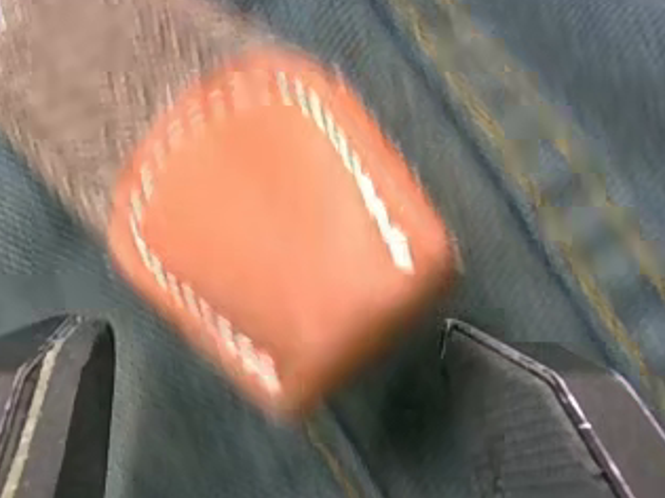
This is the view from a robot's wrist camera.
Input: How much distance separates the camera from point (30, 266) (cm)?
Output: 10.8 centimetres.
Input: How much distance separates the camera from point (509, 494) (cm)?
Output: 8.2 centimetres.
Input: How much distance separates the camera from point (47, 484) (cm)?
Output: 6.0 centimetres.
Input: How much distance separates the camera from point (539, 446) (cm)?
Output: 7.7 centimetres.
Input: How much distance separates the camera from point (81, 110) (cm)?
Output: 11.0 centimetres.
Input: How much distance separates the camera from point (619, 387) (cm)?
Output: 7.7 centimetres.
